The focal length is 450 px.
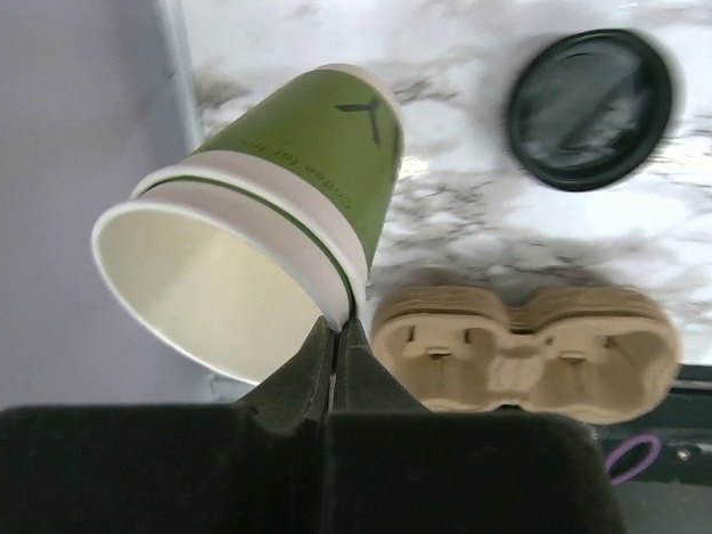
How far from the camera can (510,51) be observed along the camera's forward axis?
0.283 m

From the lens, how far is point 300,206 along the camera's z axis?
125mm

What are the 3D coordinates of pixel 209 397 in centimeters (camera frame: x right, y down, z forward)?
(-15.4, 13.7, 46.5)

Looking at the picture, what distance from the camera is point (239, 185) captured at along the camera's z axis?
121mm

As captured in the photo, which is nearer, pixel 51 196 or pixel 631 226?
pixel 51 196

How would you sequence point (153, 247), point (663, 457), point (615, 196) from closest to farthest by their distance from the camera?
point (153, 247)
point (615, 196)
point (663, 457)

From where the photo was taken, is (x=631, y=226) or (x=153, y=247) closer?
(x=153, y=247)

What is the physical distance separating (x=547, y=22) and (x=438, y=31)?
0.218ft

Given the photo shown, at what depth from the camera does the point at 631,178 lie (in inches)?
12.33

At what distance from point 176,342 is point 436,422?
14.9 cm

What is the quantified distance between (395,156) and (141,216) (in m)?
0.105

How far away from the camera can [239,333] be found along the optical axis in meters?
0.171

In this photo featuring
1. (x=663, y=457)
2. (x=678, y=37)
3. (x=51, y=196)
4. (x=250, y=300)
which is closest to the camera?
(x=250, y=300)

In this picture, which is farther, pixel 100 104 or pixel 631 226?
pixel 631 226

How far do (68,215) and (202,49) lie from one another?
0.465 feet

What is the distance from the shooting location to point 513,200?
0.332 meters

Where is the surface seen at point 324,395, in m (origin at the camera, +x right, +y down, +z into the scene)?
(-0.006, 0.024, 0.083)

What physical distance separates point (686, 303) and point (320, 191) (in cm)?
36.2

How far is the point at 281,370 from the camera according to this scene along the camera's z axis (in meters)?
0.097

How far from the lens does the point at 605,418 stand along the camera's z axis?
33.8 cm

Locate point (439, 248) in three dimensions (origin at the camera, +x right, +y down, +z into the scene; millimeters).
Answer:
(67, -15, 359)

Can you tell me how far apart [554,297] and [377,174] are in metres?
0.206

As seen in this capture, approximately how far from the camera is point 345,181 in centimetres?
14.7
